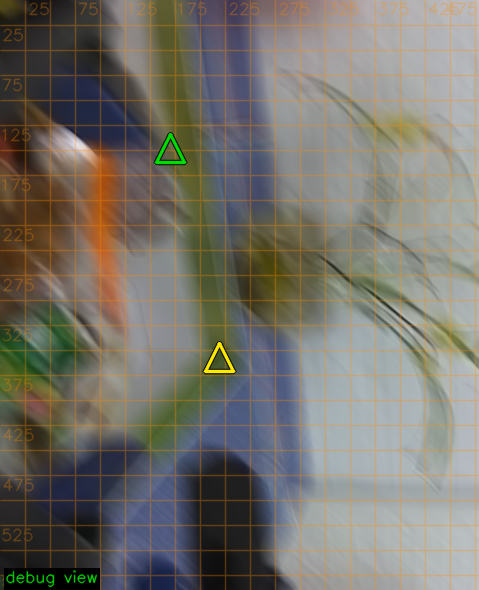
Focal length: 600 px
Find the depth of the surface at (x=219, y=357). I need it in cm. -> The camera is 34.6 cm from the surface at (x=219, y=357).
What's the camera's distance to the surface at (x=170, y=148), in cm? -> It's about 31.3 cm away.
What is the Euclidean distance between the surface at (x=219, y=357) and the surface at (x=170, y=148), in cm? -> Somewhere around 12.1 cm.
